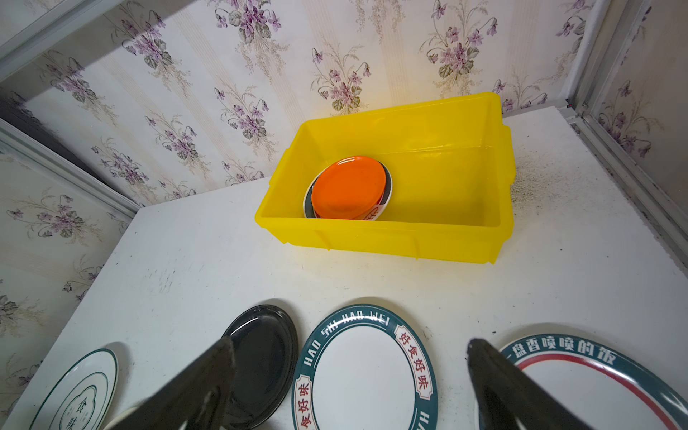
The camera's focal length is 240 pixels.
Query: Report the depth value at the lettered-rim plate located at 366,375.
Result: Maybe 30.4 centimeters.
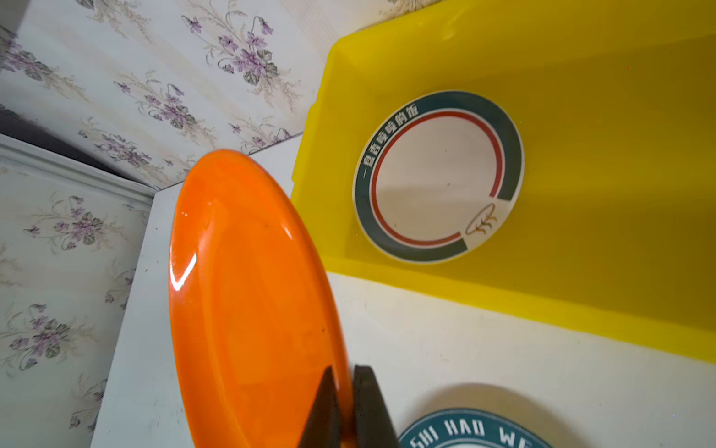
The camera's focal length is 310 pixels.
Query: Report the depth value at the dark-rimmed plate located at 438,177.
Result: Maybe 32.3 centimeters.
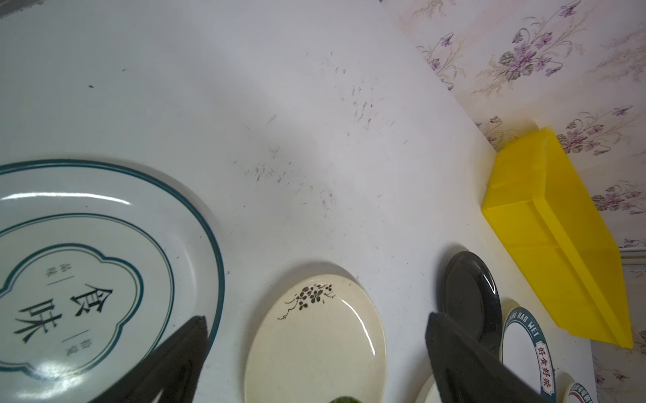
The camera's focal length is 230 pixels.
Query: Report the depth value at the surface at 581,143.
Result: Maybe 51.7 centimeters.
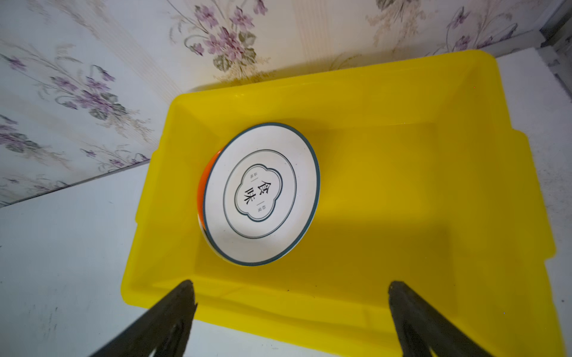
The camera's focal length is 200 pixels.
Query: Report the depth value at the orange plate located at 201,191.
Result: Maybe 30.5 centimeters.
